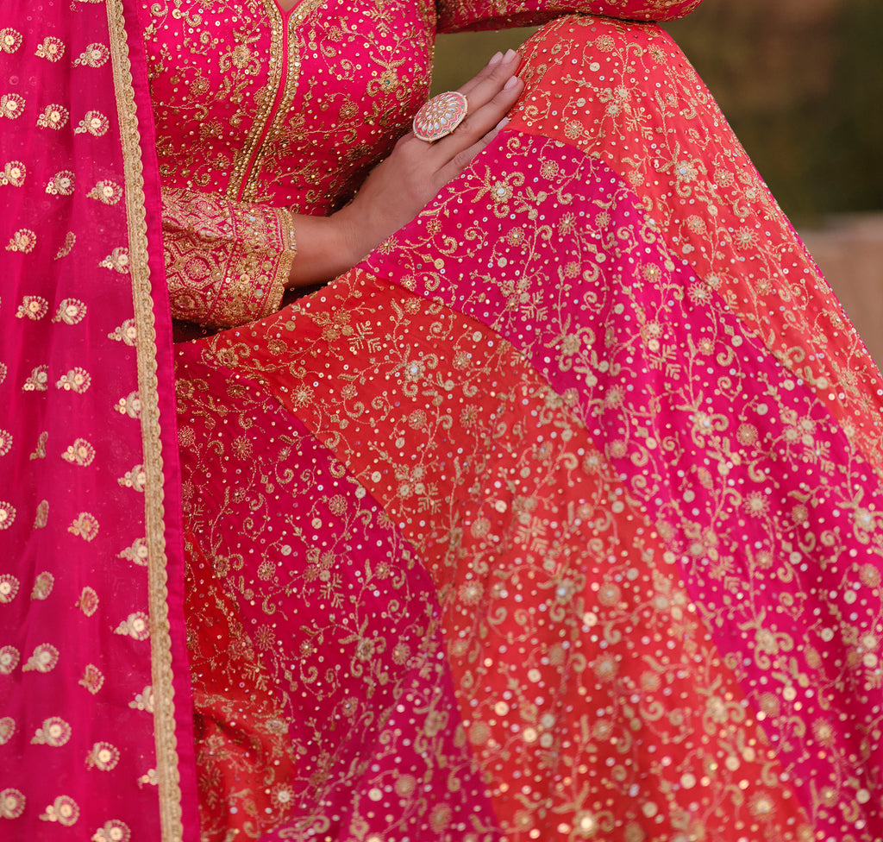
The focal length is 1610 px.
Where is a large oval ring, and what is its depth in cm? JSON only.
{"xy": [440, 116], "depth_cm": 109.2}
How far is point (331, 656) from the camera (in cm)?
95.9
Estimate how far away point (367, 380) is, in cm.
99.7
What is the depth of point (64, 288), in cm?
98.9
